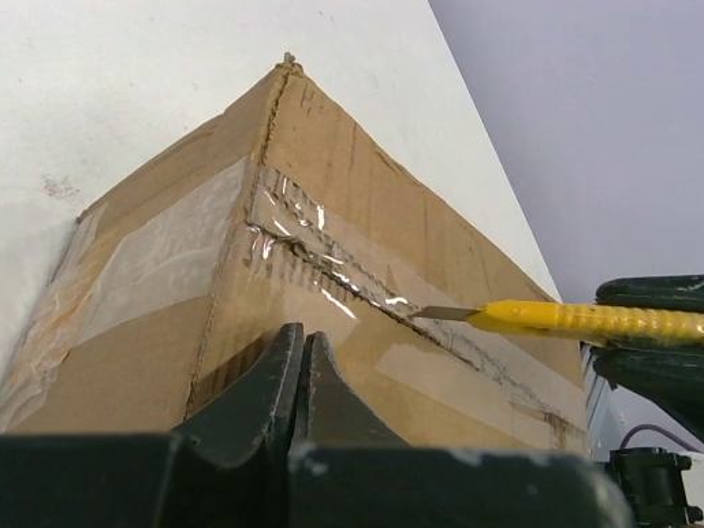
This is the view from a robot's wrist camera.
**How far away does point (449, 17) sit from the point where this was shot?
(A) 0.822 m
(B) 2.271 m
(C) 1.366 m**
(A)

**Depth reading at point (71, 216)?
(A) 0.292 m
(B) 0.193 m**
(A)

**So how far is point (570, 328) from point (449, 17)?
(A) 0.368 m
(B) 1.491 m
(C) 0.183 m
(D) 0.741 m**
(D)

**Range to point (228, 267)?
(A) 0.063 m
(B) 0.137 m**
(B)

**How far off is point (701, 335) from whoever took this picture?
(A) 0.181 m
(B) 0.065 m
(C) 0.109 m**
(A)

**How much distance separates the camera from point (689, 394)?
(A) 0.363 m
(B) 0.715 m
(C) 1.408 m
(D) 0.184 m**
(D)

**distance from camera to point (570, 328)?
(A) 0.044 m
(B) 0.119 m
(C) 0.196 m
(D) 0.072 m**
(C)

